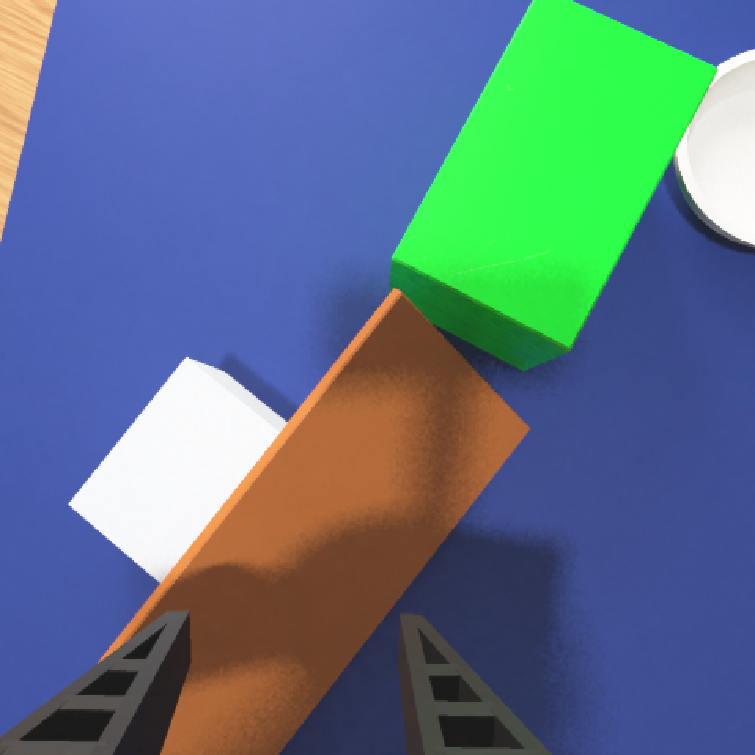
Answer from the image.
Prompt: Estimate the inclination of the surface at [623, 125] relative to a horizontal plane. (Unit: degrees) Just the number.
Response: 0

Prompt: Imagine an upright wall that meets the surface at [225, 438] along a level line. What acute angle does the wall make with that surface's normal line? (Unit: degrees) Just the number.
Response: 0

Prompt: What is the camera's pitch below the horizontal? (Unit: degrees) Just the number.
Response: 85

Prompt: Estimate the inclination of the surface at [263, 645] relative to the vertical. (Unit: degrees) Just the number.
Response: 48

